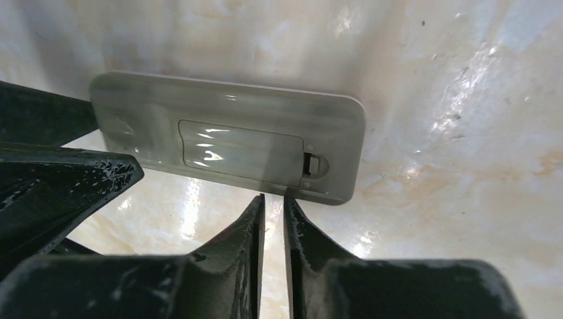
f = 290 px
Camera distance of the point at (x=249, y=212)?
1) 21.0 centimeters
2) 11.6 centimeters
2
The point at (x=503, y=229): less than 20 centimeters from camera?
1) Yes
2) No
1
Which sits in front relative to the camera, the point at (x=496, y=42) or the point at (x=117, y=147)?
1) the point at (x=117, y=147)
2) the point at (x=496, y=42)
2
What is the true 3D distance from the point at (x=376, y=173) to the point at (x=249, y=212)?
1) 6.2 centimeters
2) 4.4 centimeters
1
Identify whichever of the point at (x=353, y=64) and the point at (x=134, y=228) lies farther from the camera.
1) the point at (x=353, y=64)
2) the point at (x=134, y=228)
2
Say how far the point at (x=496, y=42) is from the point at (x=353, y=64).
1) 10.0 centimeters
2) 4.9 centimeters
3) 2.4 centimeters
2
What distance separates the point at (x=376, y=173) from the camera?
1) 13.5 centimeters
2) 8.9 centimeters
1
